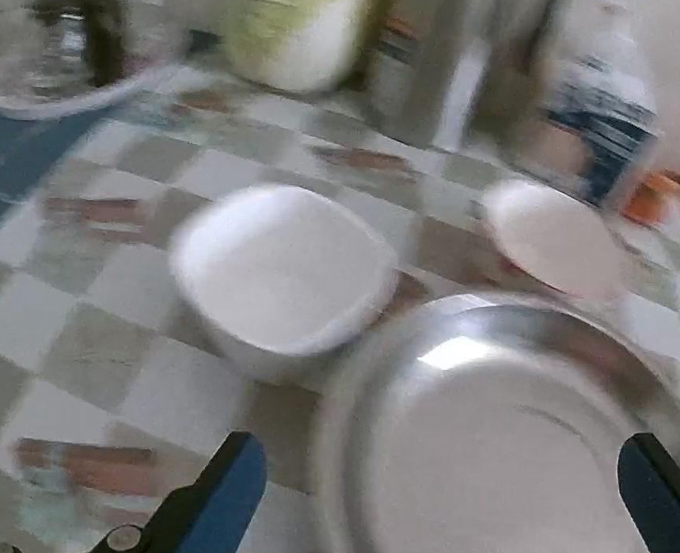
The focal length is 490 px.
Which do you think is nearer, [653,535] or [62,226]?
[653,535]

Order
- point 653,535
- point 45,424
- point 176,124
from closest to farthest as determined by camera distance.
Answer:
1. point 653,535
2. point 45,424
3. point 176,124

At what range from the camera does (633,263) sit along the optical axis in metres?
0.417

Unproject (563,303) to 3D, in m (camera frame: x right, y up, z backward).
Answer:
(0.138, -0.016, -0.279)

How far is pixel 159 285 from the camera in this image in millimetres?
316

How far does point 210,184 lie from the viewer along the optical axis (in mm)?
389

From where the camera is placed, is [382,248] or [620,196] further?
[620,196]

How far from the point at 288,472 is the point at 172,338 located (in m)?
0.111

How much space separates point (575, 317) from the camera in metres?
0.271

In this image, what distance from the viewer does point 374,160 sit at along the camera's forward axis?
0.449m

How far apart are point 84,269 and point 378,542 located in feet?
0.861

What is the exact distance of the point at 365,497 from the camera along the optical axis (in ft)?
0.696

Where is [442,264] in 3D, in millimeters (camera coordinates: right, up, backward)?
(79, 10, -370)

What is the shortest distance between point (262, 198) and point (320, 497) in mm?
183

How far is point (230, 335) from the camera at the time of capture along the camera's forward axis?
23.1 cm

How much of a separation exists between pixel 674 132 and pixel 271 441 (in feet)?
1.890

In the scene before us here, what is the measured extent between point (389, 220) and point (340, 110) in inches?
6.94

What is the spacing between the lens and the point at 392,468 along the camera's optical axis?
0.224 metres

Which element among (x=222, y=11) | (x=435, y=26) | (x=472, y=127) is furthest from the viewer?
(x=222, y=11)

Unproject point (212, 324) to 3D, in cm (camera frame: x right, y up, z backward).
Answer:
(-6.5, -2.3, -23.8)

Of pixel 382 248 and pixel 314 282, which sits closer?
pixel 382 248

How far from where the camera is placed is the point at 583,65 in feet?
1.274

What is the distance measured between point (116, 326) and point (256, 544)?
0.159m
